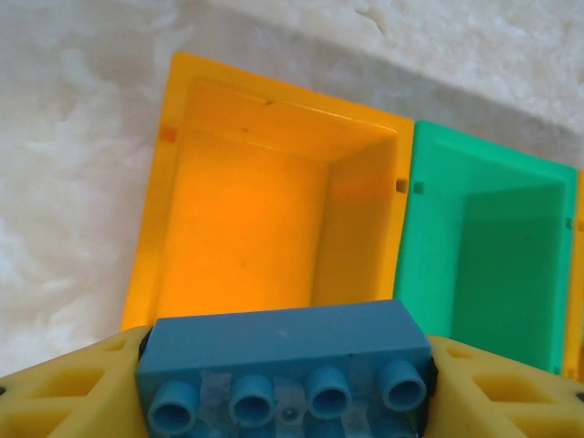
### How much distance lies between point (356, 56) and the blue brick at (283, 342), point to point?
9.4 inches

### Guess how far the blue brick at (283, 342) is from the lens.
3.1 inches

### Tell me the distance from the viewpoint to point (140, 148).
8.4 inches

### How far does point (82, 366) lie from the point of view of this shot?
2.8 inches

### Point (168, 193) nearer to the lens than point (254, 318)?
no

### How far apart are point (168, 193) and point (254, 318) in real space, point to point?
3.0 inches

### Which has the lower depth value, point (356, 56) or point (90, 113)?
point (90, 113)

